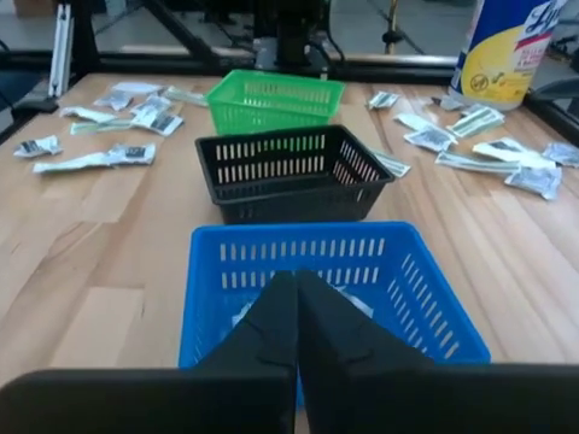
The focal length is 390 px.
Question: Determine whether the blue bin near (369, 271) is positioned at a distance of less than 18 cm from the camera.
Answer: no

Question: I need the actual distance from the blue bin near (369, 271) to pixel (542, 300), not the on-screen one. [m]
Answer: Around 0.139 m, point to point.

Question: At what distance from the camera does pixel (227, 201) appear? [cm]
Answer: The depth is 29.5 cm.

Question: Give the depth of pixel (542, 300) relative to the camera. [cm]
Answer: Somewhere near 31.5 cm.

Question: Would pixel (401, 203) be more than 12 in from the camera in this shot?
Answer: yes

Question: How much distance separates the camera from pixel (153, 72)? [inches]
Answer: Somewhere near 26.6 in.

